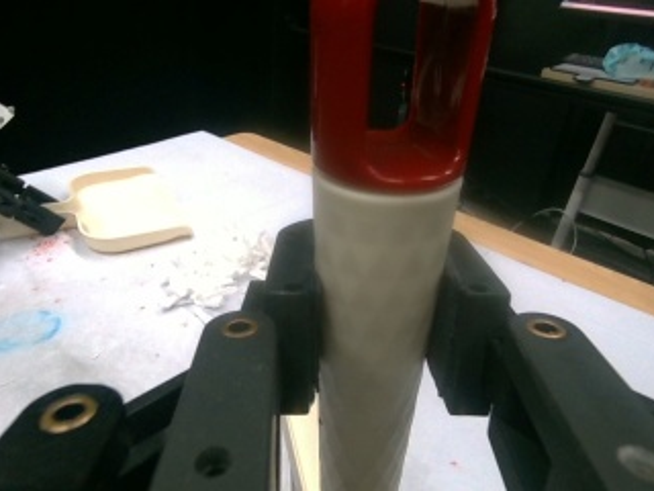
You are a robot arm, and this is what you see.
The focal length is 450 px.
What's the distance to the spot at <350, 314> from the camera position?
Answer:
8.3 centimeters
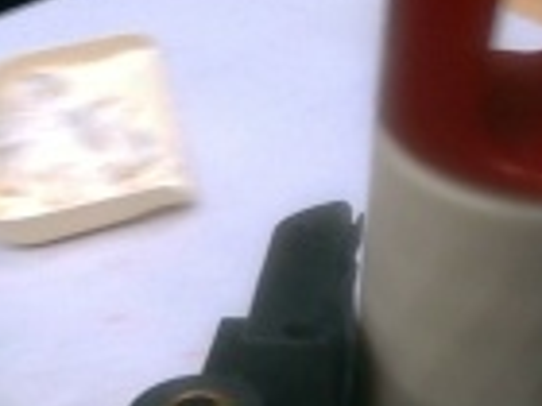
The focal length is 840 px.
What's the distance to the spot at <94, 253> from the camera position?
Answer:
40.3 centimeters
